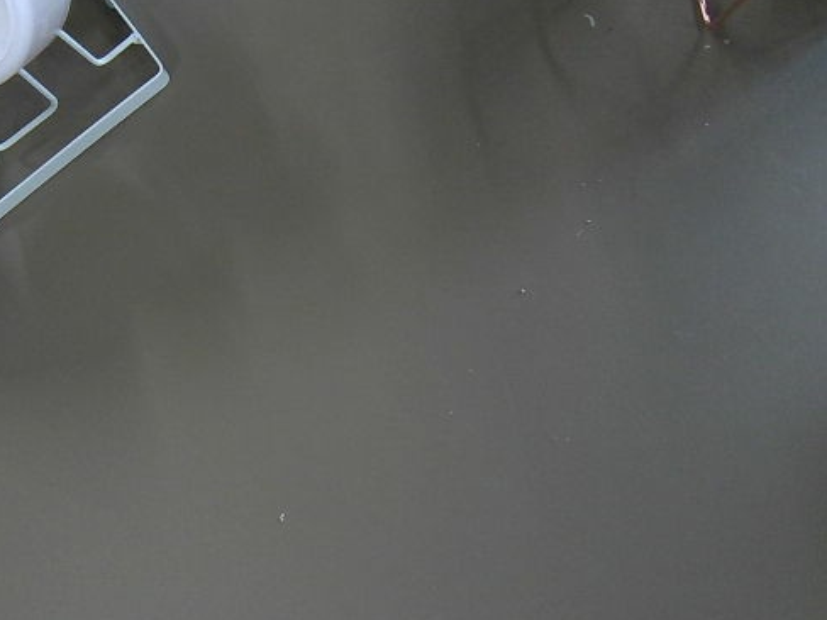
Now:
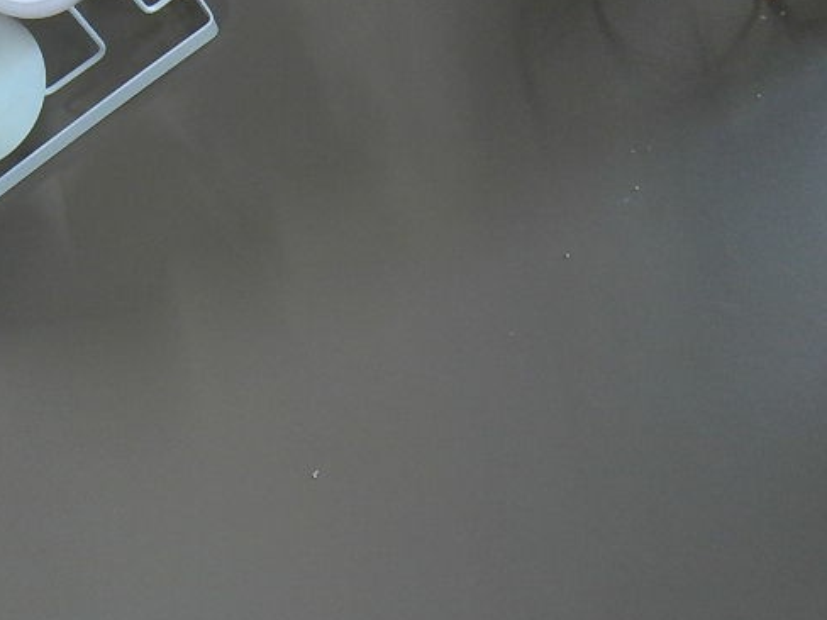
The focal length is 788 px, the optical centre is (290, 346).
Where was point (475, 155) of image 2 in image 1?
[427, 193]
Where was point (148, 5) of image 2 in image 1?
[97, 58]
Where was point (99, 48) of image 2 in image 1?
[50, 102]
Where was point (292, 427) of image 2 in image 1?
[257, 471]
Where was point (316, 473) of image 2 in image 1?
[283, 516]
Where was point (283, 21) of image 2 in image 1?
[233, 67]
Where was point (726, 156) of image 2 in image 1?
[675, 186]
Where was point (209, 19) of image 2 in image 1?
[159, 69]
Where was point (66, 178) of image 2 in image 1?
[25, 231]
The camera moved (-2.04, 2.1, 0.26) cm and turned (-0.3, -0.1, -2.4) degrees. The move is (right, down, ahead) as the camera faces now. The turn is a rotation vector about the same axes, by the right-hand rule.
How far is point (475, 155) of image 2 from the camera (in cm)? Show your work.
Same point in image 1: (427, 193)
Lens distortion: small
Corrected for the turn = (427, 193) rotated by (0.3, 0.1, 2.4) degrees = (435, 195)
Shift in x = 435 - 475 = -40 px
Pixels from centre = 435 - 290 = 145 px
Depth = (focal length * move right - pixels from centre * move ahead) / shift = (788 * (-2.04) - 145 * 0.26) / (-40) = (-1607.52 - 37.7) / (-40) = -1645.22 / (-40) = 41.1 cm
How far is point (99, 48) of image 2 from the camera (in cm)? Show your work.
Same point in image 1: (50, 102)
Lens distortion: small
Corrected for the turn = (50, 102) rotated by (0.3, 0.1, 2.4) degrees = (62, 88)
Shift in y = 88 - 48 = 40 px
Pixels from centre = 88 - 346 = -258 px
Depth = (focal length * move down - pixels from centre * move ahead) / shift = (788 * 2.1 - (-258) * 0.26) / 40 = (1654.8 - (-67.08)) / 40 = 1721.88 / 40 = 43.0 cm
